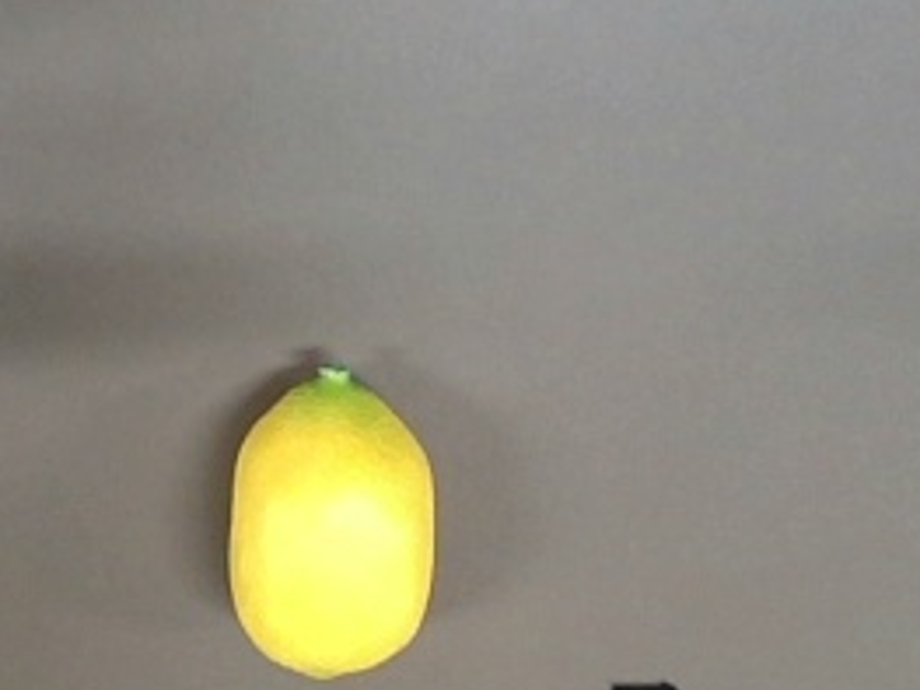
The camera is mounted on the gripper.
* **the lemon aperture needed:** 58 mm.
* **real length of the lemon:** 88 mm.
